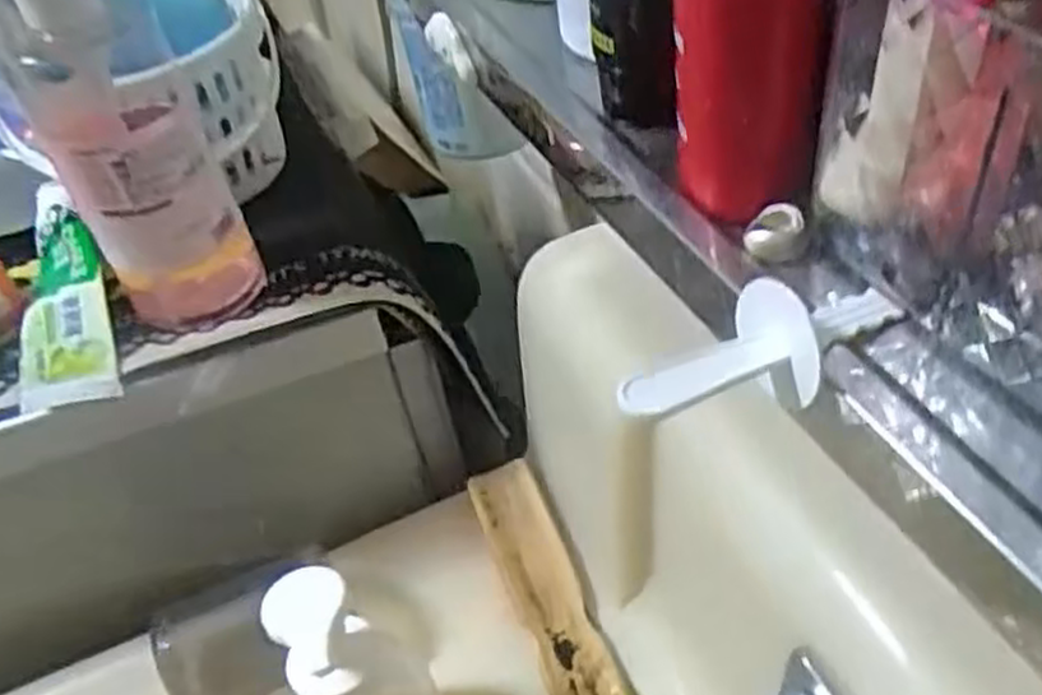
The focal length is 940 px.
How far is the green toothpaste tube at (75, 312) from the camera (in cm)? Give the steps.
Edges: (56, 185), (71, 405)
Actual size: about 11.3 cm
Size in the image = sqrt((71 - 56)^2 + (405 - 185)^2) = 221 px
Depth = focal length * actual size / size in the image = 940 * 11.3 / 221 = 48.1 cm
